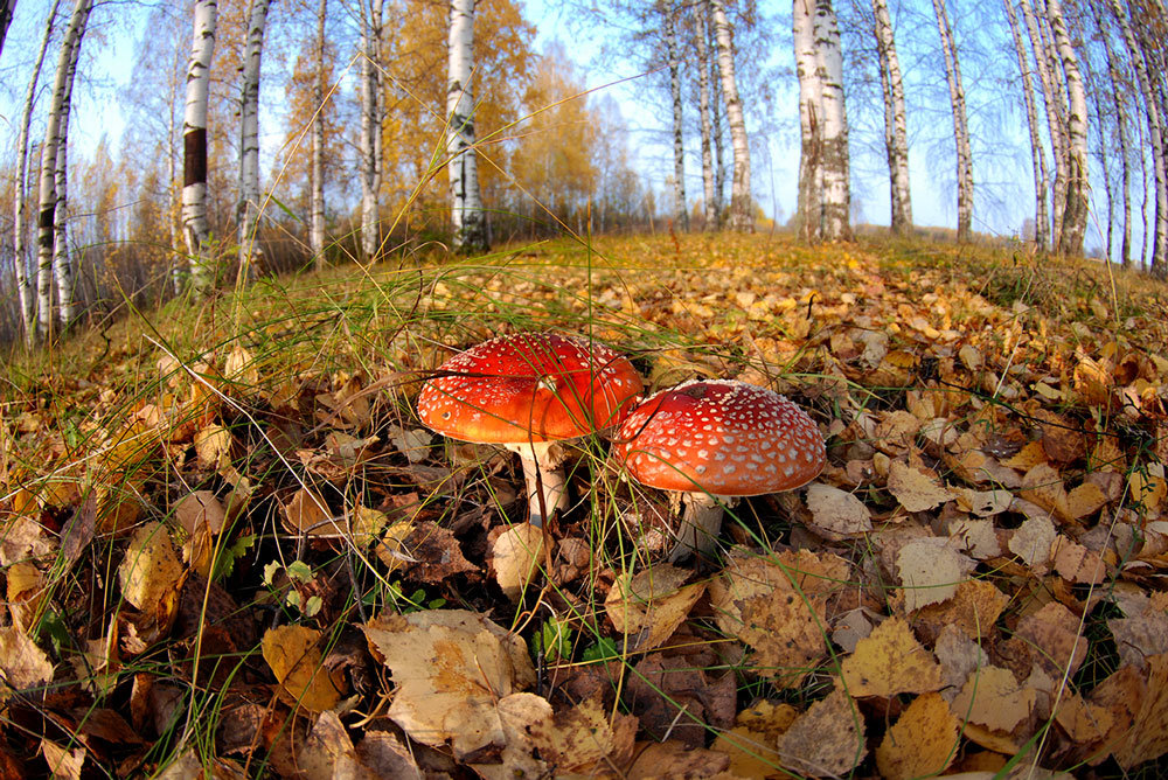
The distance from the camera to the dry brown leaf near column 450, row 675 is 0.26 metres.
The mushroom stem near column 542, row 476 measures 0.02 metres across.
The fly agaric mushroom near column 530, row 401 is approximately 0.11 metres in width.
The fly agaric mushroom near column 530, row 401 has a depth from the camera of 0.32 metres.
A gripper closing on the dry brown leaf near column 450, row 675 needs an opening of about 0.06 metres.
